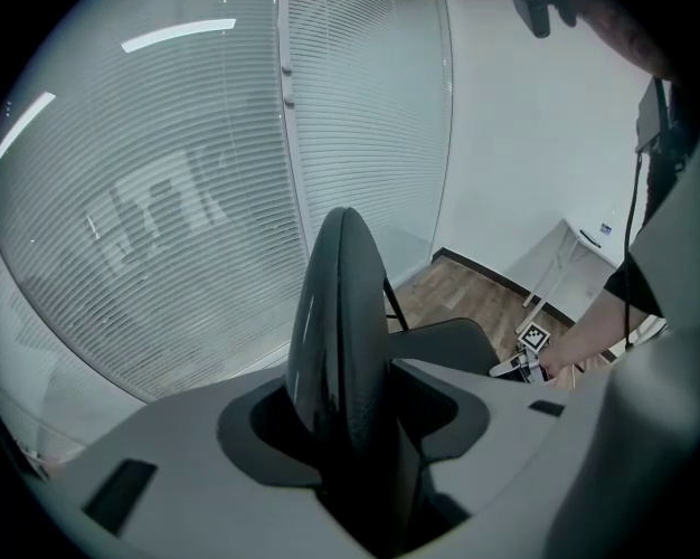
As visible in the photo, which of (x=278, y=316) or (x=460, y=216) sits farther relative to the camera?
(x=460, y=216)

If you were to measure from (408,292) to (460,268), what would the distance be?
673mm

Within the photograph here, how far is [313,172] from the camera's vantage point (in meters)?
0.552

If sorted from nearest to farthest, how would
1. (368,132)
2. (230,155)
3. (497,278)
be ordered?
1. (230,155)
2. (368,132)
3. (497,278)

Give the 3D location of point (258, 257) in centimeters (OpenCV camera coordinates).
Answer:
(-34.1, -8.2, 58.6)

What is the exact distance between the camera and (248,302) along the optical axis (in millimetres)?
638

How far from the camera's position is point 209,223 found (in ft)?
1.409

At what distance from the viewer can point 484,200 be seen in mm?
1051

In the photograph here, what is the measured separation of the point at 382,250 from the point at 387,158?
1.705 feet

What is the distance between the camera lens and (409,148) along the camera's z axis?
74.6 centimetres

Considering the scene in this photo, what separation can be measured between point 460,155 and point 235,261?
1.607 metres

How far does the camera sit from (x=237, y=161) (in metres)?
0.393

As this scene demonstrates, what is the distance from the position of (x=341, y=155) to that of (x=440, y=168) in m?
0.837

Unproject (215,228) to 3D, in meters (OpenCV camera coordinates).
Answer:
(-0.432, -0.164, 0.449)

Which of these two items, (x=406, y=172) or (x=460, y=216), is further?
(x=460, y=216)

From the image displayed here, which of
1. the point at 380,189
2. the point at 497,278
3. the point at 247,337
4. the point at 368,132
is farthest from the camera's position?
the point at 497,278

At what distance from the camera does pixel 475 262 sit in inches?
53.82

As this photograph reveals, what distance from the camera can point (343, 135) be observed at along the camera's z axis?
53.7 cm

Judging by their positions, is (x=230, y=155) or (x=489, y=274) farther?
(x=489, y=274)

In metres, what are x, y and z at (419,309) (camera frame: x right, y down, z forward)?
(0.499, 0.212, 1.140)

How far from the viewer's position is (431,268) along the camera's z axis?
148.6 cm

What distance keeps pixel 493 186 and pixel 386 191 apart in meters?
0.941

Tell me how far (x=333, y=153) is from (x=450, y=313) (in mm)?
1190
